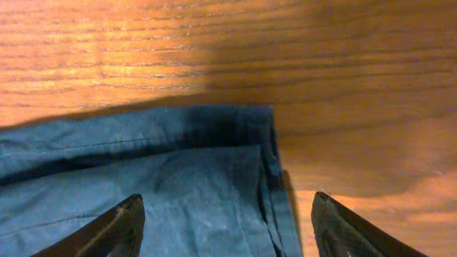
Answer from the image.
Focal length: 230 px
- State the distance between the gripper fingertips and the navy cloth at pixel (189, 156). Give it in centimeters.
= 4.2
